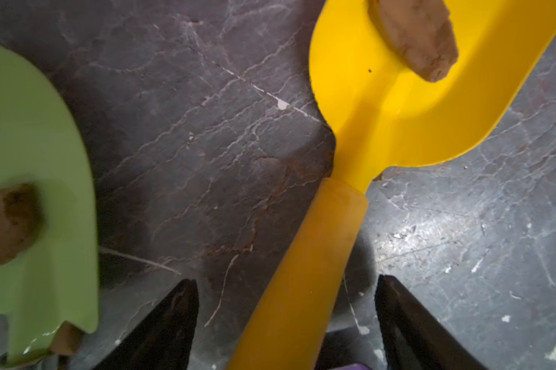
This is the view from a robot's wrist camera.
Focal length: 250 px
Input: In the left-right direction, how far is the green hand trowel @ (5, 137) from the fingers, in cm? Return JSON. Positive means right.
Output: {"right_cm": -10}
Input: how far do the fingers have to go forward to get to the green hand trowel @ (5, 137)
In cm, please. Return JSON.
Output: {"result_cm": 2}
